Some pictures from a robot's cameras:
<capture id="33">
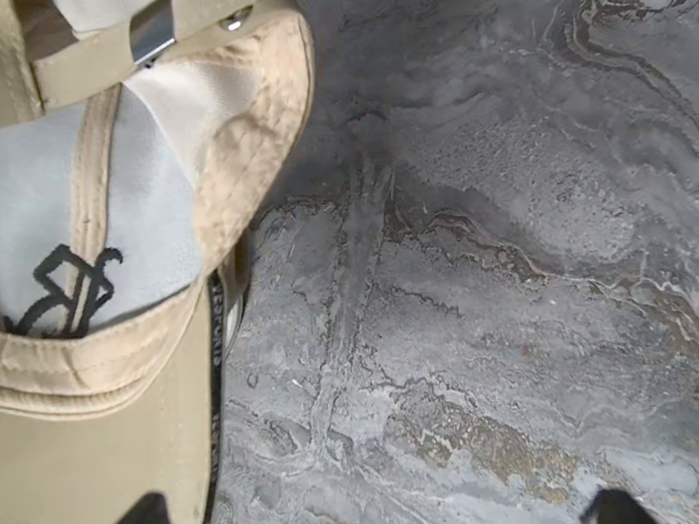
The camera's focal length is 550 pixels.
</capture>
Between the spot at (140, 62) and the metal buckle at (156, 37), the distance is 0.3 inches.
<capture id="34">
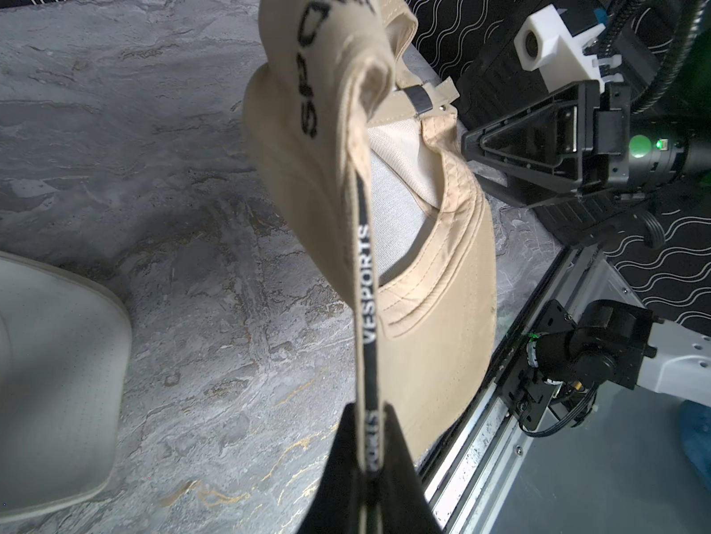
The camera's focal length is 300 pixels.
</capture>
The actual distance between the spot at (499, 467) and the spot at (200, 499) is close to 13.2 inches.
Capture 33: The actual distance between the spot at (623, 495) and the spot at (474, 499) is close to 9.3 inches.
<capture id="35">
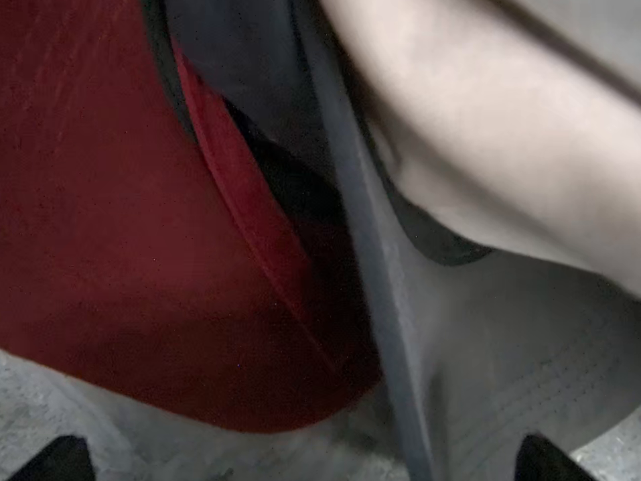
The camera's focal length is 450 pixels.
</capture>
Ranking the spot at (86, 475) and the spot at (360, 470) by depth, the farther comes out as the spot at (360, 470).
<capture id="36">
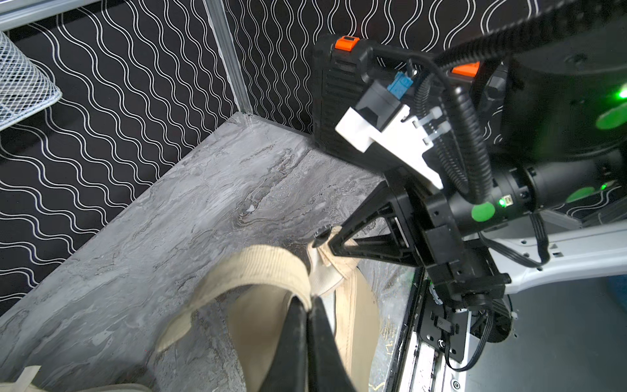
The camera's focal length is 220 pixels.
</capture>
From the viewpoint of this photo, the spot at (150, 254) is 19.7 inches away.
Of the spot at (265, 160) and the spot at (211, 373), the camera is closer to the spot at (211, 373).
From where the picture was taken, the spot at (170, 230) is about 21.0 inches away.
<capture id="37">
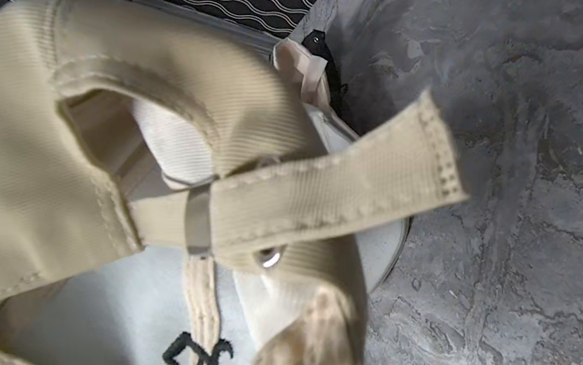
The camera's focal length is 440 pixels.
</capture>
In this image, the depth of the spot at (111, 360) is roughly 8.7 inches.
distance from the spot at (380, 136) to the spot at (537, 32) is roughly 9.9 inches
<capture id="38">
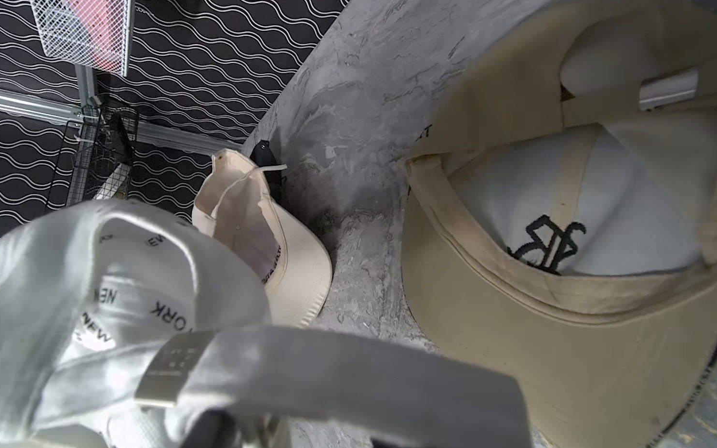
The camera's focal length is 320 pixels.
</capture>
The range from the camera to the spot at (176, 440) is 5.2 inches.
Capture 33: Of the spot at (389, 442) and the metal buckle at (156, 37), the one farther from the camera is the spot at (389, 442).
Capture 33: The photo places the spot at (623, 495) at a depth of 3.6 inches.
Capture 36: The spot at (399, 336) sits 15.3 inches from the camera.
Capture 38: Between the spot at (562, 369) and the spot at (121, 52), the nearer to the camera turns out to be the spot at (562, 369).
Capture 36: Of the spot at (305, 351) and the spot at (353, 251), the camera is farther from the spot at (353, 251).
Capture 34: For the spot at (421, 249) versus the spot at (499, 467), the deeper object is the spot at (499, 467).
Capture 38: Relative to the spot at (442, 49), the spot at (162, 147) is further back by 20.0 inches.
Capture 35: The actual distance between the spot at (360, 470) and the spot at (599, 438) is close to 3.2 inches.
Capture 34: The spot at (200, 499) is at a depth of 11.3 inches.
